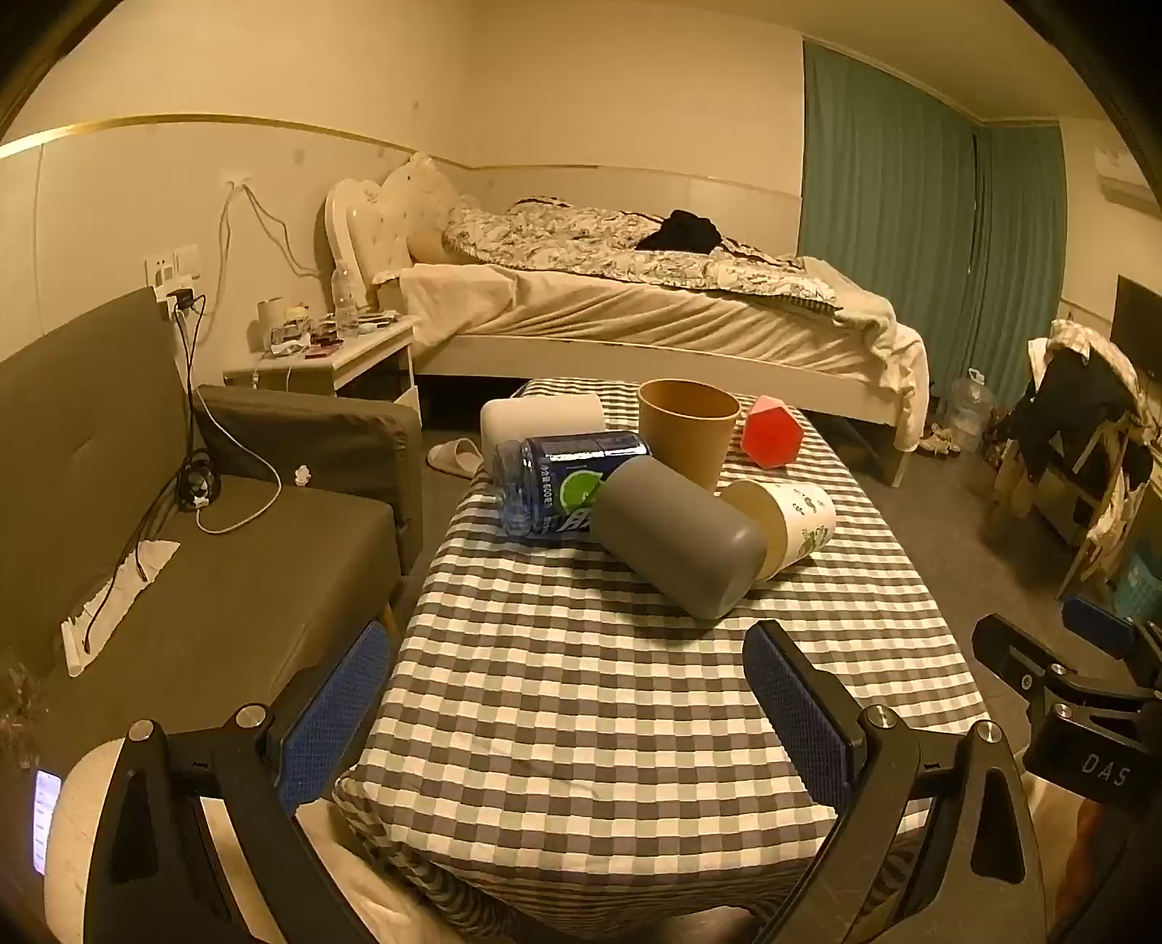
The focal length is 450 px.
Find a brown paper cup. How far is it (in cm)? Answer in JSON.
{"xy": [687, 429], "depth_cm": 31.7}
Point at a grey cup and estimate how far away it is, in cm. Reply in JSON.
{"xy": [680, 538], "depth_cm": 24.8}
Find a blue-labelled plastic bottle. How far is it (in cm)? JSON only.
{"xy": [560, 482], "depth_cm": 29.7}
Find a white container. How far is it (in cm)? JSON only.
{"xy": [542, 420], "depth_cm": 35.5}
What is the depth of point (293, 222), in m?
0.981
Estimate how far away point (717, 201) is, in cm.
217.2
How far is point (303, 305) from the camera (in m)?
1.148
